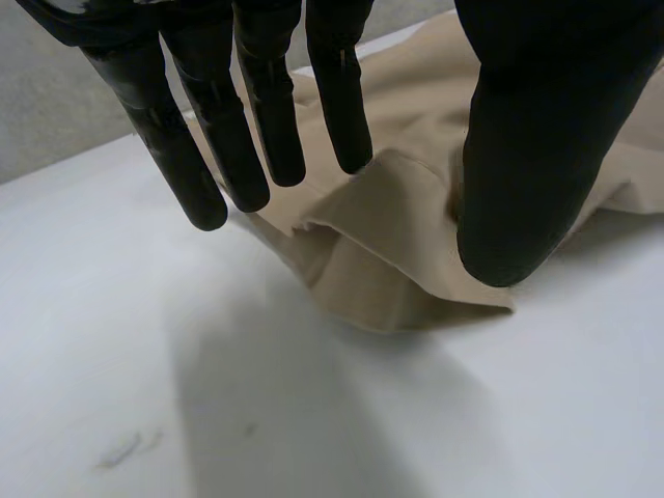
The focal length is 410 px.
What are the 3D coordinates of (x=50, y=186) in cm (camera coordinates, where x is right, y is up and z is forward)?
(-35.1, 8.2, 50.1)

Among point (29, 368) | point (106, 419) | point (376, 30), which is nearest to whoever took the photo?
point (106, 419)

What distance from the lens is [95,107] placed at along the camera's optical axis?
587 millimetres

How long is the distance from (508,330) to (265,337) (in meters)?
0.11

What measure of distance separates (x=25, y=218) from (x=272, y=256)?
34.4 cm

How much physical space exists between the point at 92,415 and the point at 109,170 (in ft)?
1.26

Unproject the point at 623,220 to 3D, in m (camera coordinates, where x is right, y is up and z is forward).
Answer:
(0.139, 0.015, 0.194)

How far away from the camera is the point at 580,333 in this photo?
0.15 metres

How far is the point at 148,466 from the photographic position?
0.502 feet

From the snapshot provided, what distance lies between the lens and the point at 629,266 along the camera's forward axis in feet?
0.56

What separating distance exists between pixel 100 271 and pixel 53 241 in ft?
0.35

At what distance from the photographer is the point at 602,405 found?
0.429 feet

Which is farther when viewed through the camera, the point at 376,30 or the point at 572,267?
the point at 376,30

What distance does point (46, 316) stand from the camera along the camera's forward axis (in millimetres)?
258

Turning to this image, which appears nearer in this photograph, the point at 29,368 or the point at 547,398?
the point at 547,398

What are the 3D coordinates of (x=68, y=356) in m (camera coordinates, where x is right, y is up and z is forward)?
(-0.144, -0.057, 0.220)

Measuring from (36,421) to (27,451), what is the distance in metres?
0.02

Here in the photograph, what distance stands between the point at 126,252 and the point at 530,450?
28.3 cm

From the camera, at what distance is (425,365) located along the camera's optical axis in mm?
158

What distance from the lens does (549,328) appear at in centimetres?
15.8

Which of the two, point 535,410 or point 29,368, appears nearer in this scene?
point 535,410

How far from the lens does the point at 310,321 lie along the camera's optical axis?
192mm

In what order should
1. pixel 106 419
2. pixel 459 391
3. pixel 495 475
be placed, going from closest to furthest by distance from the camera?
pixel 495 475, pixel 459 391, pixel 106 419
